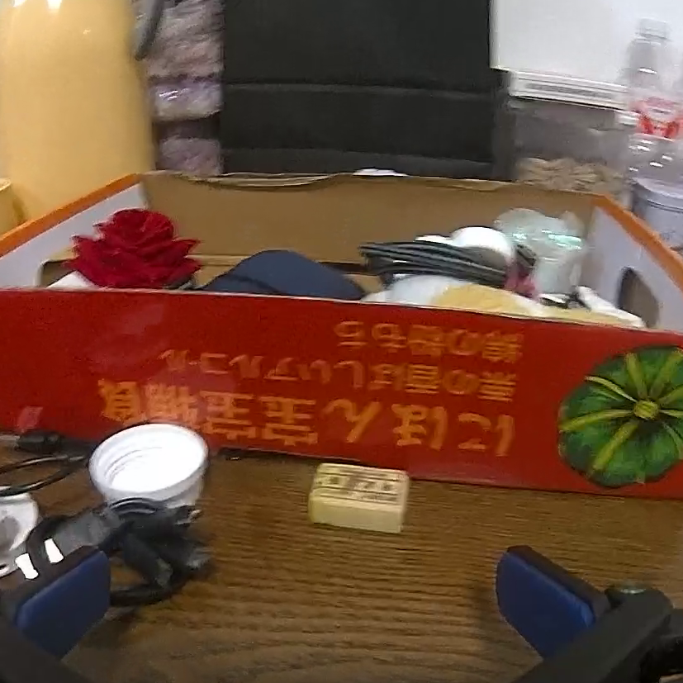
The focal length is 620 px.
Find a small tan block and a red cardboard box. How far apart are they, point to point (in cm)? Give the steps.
Small tan block: pixel (369, 499), depth ≈ 20.1 cm
Red cardboard box: pixel (424, 391), depth ≈ 20.3 cm
Difference in the image plane ≈ 4.0 cm
Depth difference = 20.3 - 20.1 = 0.2 cm
Straight-line distance = √(difference in the image plane² + depth difference²) = √(4.0² + 0.2²) = 4.0 cm
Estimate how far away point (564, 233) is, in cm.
33.3
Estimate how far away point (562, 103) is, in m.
0.424
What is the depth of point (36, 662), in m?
0.067
